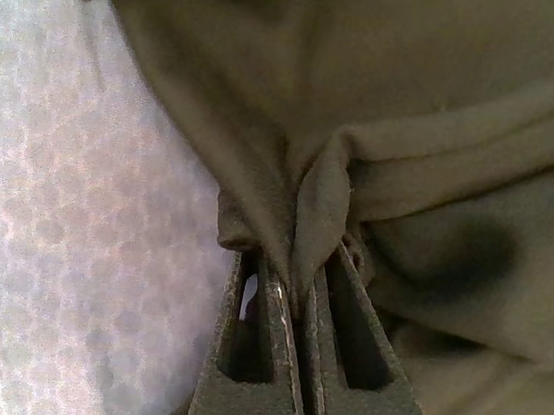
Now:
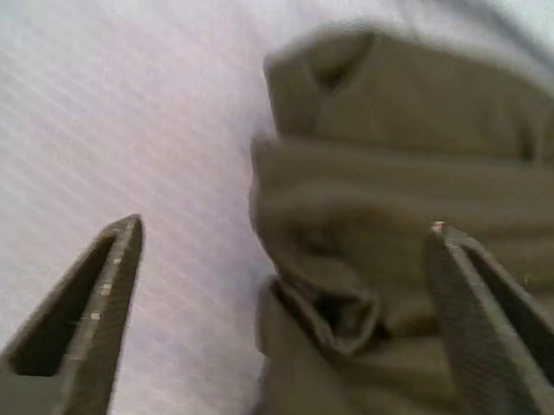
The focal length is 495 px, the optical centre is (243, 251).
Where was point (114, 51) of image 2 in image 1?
out of view
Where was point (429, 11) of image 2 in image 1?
out of view
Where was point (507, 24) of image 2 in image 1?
out of view
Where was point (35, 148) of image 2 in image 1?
out of view
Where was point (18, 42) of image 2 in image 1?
out of view
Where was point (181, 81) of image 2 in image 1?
out of view
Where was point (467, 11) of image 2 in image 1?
out of view
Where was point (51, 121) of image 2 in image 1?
out of view
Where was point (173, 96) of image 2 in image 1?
out of view
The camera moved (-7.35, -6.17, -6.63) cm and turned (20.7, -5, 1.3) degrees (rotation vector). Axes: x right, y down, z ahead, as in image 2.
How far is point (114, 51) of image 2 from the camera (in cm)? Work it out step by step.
Match in image 1: out of view, so can't triangulate
Depth by eye ≈ 24.5 cm
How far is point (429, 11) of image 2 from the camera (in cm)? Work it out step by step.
Match in image 1: out of view, so can't triangulate
Depth by eye ≈ 26.0 cm
